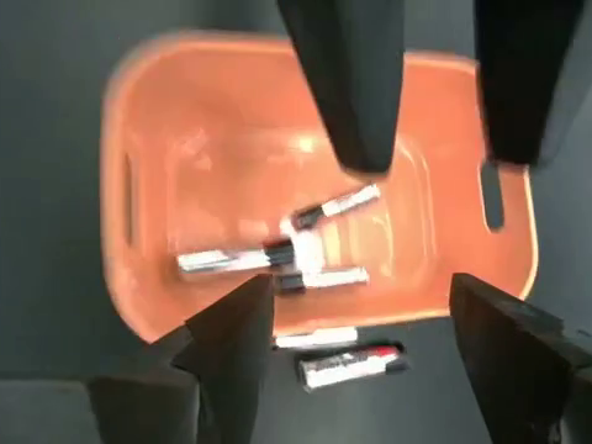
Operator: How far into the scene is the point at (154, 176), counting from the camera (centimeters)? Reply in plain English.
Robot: Close to 16.3 centimeters.
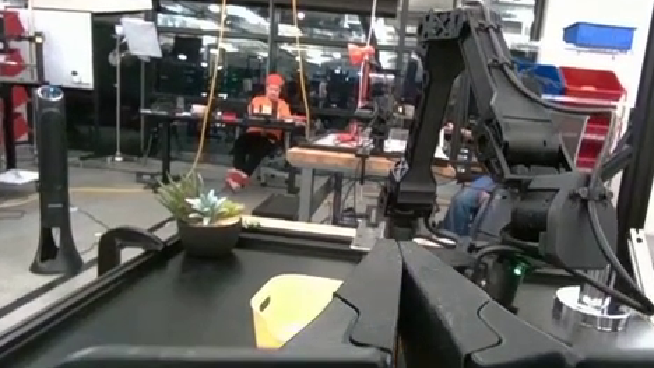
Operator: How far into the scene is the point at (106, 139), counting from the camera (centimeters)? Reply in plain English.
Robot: Close to 492.5 centimeters.
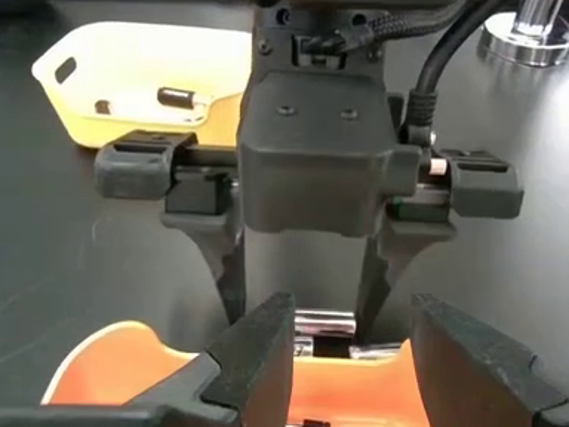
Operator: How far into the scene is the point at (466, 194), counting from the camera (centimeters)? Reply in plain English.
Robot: Close to 19.0 centimeters.
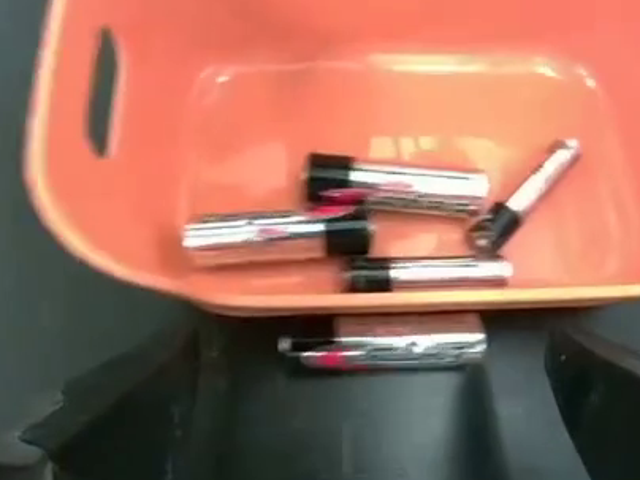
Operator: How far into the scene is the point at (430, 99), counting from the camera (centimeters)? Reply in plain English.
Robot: Close to 16.5 centimeters.
